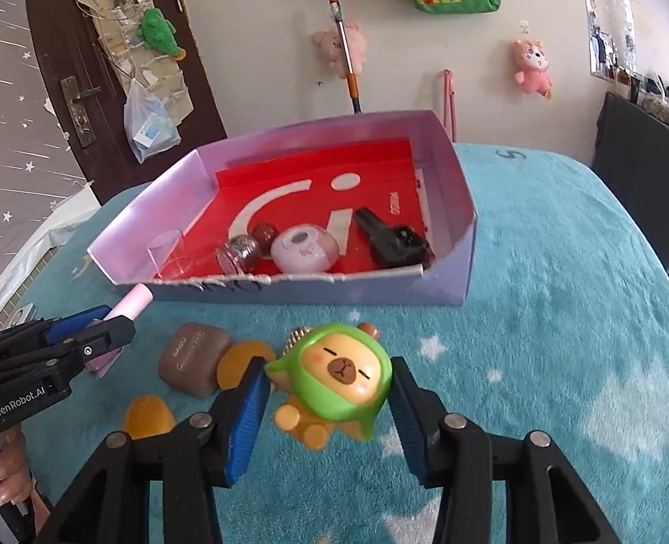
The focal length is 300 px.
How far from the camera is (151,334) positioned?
21.0 cm

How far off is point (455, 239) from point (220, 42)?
55.31 inches

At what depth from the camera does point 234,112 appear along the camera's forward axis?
1241 millimetres

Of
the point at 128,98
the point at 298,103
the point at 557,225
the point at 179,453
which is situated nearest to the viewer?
the point at 179,453

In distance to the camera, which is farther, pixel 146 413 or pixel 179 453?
pixel 146 413

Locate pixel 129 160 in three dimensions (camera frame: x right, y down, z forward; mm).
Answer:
(-699, -395, 803)

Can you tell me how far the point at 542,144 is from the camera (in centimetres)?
99.6

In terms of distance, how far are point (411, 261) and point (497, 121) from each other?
3.959ft

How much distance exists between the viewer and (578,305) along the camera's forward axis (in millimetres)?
151

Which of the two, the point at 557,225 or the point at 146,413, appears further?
the point at 557,225

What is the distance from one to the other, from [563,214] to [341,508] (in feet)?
0.961

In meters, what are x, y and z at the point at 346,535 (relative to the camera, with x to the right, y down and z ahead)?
(0.006, 0.116, 0.094)

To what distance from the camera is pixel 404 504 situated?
0.101m

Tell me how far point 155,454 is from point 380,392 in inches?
3.02

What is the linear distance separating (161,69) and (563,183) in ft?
4.131

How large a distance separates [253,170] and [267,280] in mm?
235

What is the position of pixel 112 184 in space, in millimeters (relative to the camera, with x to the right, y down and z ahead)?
(-718, -299, 751)

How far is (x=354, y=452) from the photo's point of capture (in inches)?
4.91

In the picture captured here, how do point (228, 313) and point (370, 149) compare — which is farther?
point (370, 149)

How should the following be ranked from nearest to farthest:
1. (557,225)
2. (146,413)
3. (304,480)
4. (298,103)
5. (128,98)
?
1. (304,480)
2. (146,413)
3. (557,225)
4. (128,98)
5. (298,103)

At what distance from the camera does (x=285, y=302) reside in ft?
0.656

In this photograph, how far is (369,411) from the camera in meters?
0.097

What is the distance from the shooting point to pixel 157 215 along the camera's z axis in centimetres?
29.7
